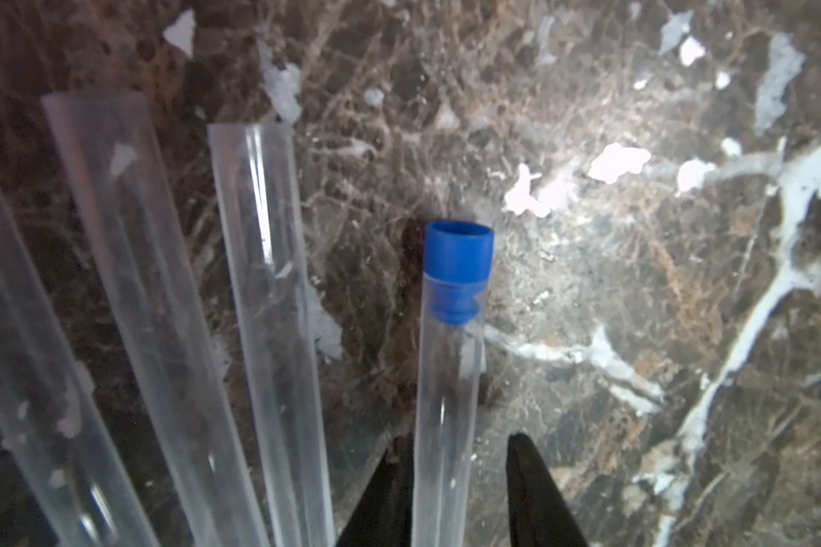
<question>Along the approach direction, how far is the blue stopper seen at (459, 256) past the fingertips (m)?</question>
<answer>Roughly 0.012 m</answer>
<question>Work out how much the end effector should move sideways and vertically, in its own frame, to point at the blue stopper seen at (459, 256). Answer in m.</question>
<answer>Right 0.001 m; up 0.045 m</answer>
